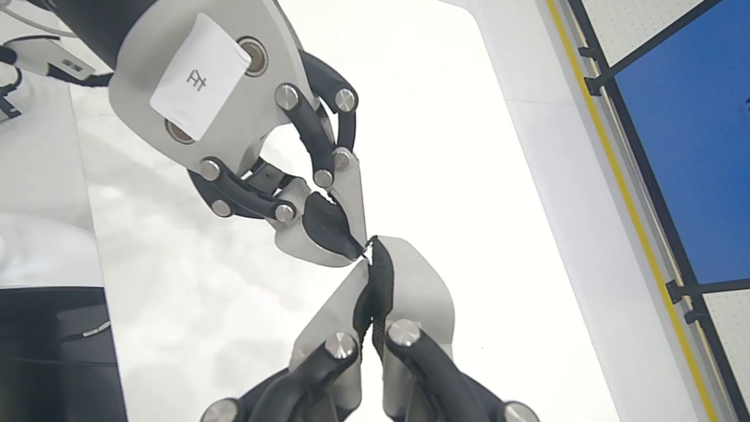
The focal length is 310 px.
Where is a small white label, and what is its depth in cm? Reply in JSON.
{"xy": [194, 79], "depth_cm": 11.3}
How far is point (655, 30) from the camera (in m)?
1.631
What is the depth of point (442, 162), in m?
0.419
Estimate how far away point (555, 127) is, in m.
1.594
